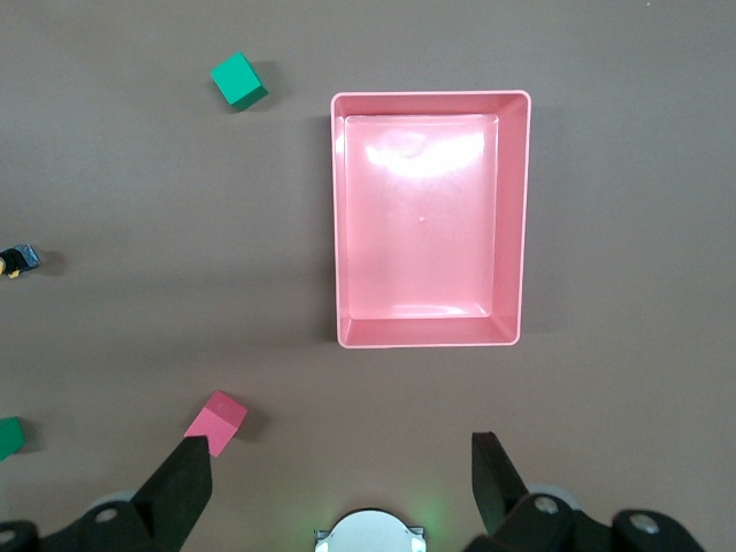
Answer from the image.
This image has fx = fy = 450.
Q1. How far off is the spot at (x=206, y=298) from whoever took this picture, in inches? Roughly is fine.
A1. 27 inches

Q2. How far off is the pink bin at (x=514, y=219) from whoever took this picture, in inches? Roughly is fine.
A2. 23 inches

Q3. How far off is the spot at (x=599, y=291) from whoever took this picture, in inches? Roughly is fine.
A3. 27 inches

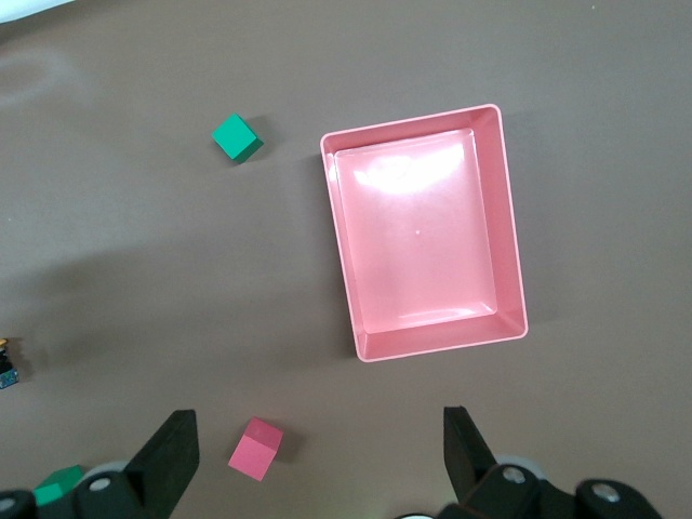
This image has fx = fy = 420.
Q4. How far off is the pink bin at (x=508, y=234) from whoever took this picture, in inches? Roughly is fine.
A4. 23 inches

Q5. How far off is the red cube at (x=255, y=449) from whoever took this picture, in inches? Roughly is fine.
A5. 26 inches

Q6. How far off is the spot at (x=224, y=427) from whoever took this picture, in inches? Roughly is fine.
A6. 28 inches

